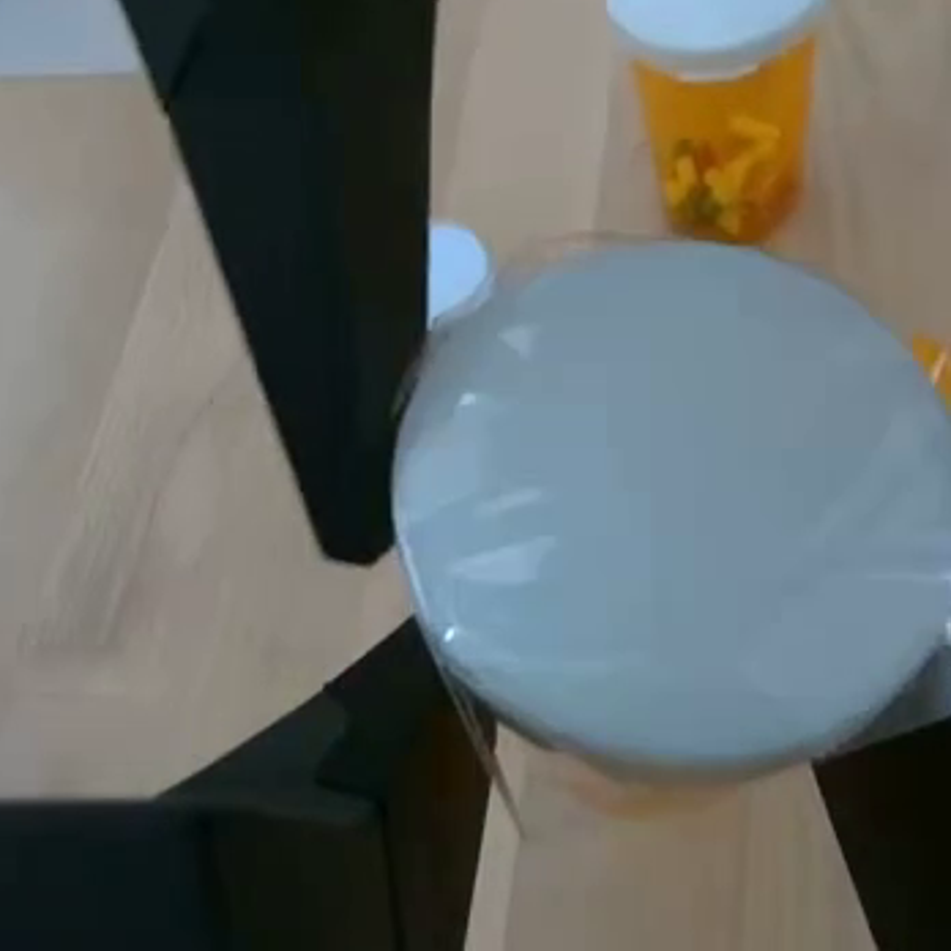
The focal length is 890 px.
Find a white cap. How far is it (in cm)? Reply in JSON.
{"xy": [706, 20], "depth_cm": 17.3}
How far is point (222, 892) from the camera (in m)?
0.039
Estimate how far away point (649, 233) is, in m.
0.237
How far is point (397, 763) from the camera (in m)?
0.064
